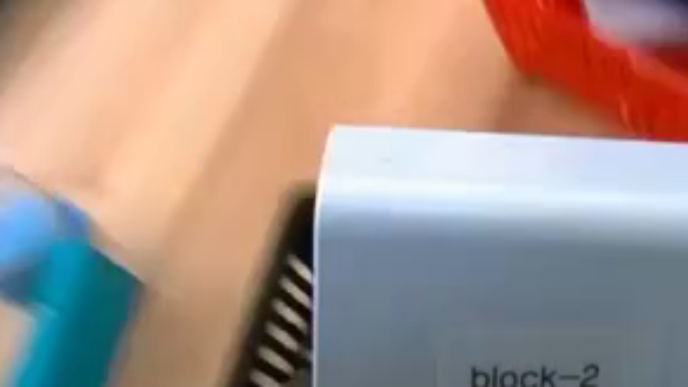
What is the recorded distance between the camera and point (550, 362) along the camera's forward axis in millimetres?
73

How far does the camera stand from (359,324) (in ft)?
0.24

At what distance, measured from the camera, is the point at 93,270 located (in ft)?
0.86

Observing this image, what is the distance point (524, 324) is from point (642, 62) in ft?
0.55

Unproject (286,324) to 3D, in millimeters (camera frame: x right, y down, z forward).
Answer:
(-16, 37, 216)

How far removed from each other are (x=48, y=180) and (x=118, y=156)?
0.03m

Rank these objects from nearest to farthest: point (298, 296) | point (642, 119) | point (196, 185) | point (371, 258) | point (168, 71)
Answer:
point (371, 258), point (298, 296), point (642, 119), point (196, 185), point (168, 71)

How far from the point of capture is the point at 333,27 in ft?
1.05

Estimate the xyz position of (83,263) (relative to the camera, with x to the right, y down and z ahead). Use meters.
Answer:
(-0.084, 0.023, 0.259)

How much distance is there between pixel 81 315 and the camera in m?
0.26

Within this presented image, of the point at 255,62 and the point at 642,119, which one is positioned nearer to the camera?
the point at 642,119

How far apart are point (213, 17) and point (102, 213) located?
96 mm

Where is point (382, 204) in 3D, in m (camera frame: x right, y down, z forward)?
(0.004, 0.001, 0.069)

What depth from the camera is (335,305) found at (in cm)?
7.3

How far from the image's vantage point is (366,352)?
74 mm

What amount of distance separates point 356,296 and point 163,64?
27.7cm

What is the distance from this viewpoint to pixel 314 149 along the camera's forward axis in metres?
0.29

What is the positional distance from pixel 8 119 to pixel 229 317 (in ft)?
0.46

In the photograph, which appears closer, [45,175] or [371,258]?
[371,258]

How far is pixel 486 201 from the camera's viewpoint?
6.9cm

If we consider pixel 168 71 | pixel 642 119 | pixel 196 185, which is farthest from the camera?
pixel 168 71

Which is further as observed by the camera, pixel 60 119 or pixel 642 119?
pixel 60 119

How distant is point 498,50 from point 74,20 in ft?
0.61
